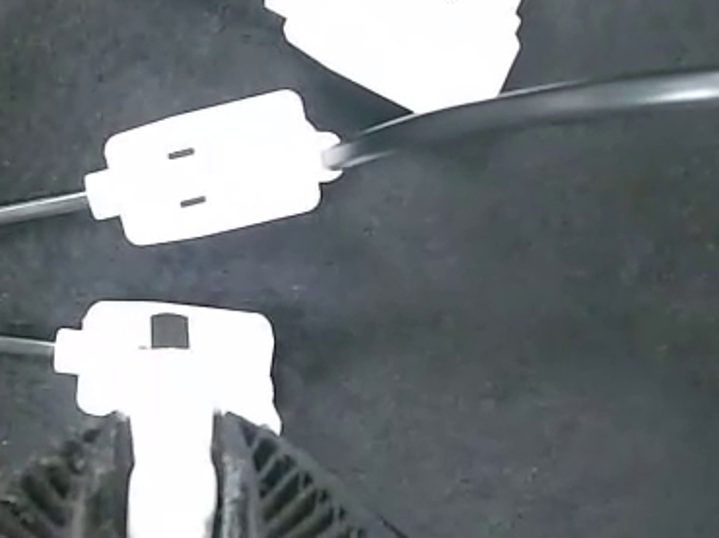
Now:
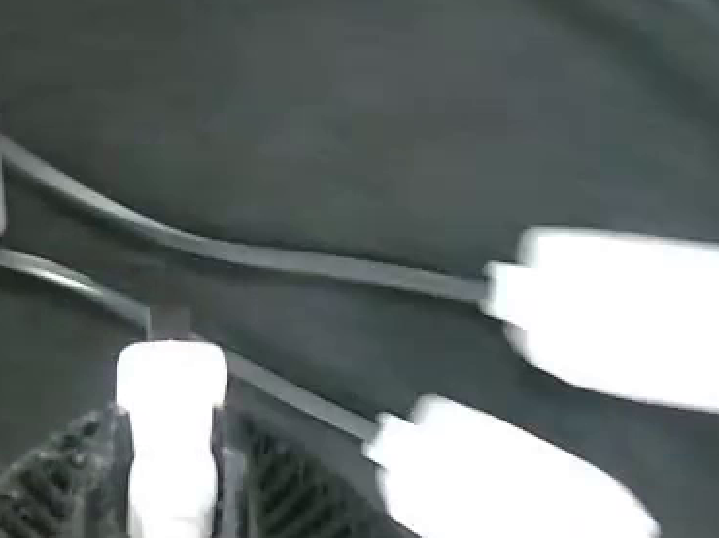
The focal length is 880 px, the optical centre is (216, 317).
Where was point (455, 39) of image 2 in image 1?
out of view
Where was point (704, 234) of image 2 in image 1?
[229, 88]
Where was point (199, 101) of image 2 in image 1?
out of view
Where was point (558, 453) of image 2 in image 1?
[198, 308]
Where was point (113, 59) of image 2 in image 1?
out of view
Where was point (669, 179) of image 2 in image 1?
[178, 57]
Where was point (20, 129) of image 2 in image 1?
out of view
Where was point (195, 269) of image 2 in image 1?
out of view
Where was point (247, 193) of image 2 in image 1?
out of view
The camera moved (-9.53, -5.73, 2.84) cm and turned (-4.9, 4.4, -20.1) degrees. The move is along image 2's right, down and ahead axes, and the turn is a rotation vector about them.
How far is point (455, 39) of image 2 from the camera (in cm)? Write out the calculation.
In image 1: out of view, so can't triangulate
Depth ≈ 18.0 cm
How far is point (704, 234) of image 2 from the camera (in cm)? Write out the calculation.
In image 1: (229, 88)
Lens distortion: small
Without the rotation = (229, 88) rotated by (4.9, -4.4, 20.1) degrees = (255, 15)
Shift in x = 255 - 704 = -449 px
Pixels from centre = 255 - 216 = 39 px
Depth = (focal length × move right - pixels from centre × move ahead) / shift = (880 × (-9.53) - 39 × 2.84) / (-449) = (-8386.4 - 110.76) / (-449) = -8497.16 / (-449) = 18.9 cm
